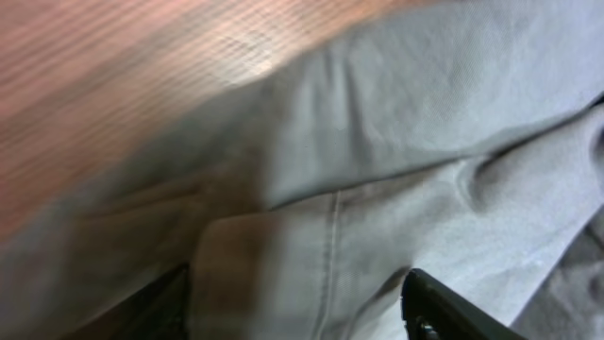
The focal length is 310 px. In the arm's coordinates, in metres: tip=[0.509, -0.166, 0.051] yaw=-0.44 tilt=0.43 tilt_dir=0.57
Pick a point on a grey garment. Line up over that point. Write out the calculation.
Grey garment: at (401, 157)
Spot straight below the gripper: (277, 236)
Offset right in the image: about 0.062 m
Offset up in the image: about 0.036 m
Image right, in the arm's axes = (cos(yaw), sin(yaw)) = (cos(-0.44), sin(-0.44)) = (0.905, -0.426)
Image up, in the arm's axes = (-sin(yaw), cos(yaw)) = (0.426, 0.905)
Move = offset right * image right + offset up * image up = 0.062 * (0.905, -0.426) + 0.036 * (0.426, 0.905) = (0.071, 0.006) m
Goal = tip + move = (0.509, -0.166) + (0.071, 0.006) = (0.580, -0.160) m
Distance to move = sqrt(0.071^2 + 0.006^2) = 0.071 m
Already lined up (within 0.02 m)? 0.071 >= 0.02, so no
